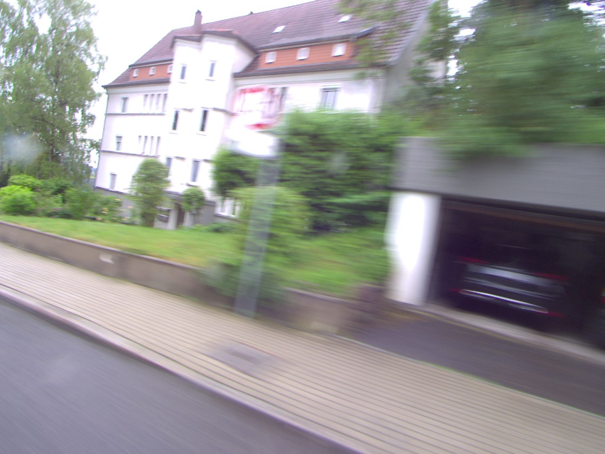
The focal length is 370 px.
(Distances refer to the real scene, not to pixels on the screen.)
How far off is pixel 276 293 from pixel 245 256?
999 millimetres

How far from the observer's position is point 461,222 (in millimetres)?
9056

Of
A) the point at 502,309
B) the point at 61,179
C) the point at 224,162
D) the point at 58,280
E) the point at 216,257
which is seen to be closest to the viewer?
the point at 216,257

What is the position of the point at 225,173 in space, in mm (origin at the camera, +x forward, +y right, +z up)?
(11424, -2338, 1586)

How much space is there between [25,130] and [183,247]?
26104 millimetres

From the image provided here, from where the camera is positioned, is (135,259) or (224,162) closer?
(135,259)

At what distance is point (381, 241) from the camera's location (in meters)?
6.78

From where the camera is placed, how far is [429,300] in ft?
25.6

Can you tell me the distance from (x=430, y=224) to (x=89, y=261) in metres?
6.80

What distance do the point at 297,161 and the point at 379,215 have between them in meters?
2.19

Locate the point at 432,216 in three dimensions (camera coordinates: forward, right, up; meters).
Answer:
(6.47, 2.23, 0.16)

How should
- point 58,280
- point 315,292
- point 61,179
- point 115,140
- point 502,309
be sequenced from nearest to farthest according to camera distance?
point 315,292 < point 58,280 < point 502,309 < point 61,179 < point 115,140

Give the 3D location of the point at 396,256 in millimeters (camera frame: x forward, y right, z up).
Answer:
(6602, 1662, -498)

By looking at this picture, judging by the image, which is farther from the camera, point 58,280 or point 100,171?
point 100,171

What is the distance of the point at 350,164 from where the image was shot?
8.62 m

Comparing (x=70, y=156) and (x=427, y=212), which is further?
(x=70, y=156)

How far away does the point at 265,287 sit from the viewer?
217 inches

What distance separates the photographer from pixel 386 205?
25.4ft

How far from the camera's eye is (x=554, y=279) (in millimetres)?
6349

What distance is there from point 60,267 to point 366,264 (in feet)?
21.0

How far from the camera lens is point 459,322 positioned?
611cm

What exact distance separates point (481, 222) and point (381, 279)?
20.5ft

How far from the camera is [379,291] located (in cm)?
561
